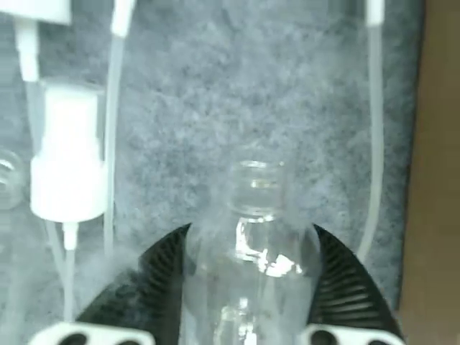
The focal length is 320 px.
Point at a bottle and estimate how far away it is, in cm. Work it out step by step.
Location: (253, 260)
Edges: (185, 246), (319, 251)
Span in the image = sqrt((319 - 185)^2 + (251 - 246)^2) = 134 px
Physical span ≈ 4.5 cm
Distance from the camera = focal length * physical span / span in the image = 320 * 4.5 / 134 = 10.7 cm
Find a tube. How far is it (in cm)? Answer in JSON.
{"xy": [376, 65], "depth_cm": 10.2}
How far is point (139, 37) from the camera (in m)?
0.100
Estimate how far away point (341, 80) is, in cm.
10.4
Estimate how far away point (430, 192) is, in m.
0.102
